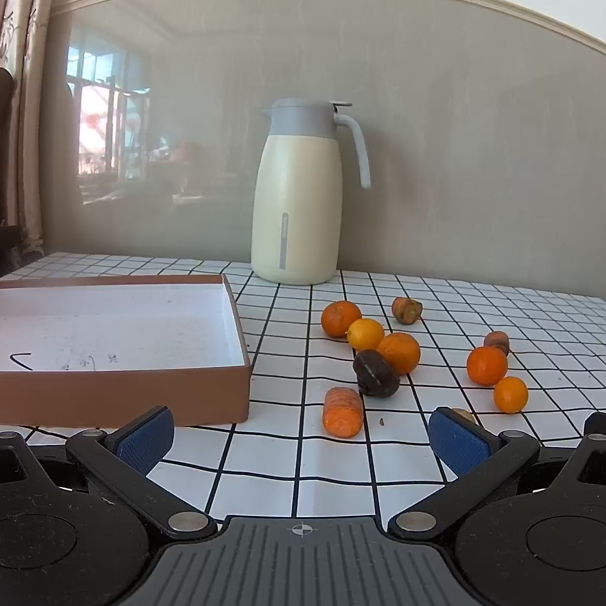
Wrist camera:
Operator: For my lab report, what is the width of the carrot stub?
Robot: 1.1 inches
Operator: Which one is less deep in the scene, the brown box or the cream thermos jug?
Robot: the brown box
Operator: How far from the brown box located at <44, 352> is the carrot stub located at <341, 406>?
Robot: 11.2 inches
